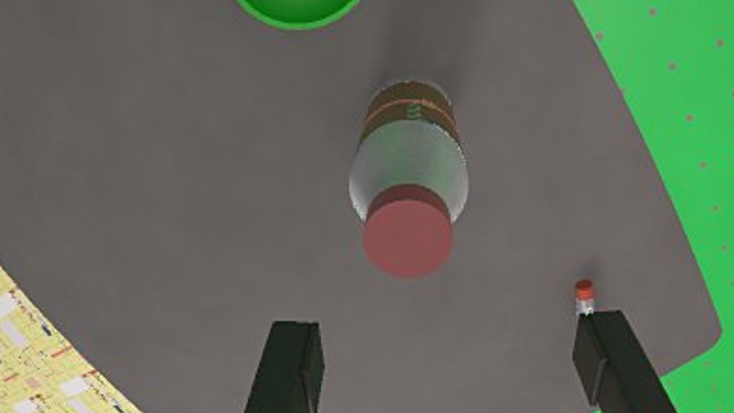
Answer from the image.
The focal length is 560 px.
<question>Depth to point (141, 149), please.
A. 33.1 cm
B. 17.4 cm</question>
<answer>A</answer>
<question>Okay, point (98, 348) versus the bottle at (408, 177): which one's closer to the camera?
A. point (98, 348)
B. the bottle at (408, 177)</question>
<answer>B</answer>
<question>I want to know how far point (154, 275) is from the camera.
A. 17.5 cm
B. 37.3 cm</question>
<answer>B</answer>
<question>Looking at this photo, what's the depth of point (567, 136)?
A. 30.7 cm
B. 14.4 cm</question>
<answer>A</answer>
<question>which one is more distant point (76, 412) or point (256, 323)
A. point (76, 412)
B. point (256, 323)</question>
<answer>A</answer>
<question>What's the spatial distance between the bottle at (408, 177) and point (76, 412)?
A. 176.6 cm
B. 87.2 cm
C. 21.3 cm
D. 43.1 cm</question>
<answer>A</answer>
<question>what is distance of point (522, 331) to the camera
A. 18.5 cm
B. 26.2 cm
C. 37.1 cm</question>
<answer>C</answer>
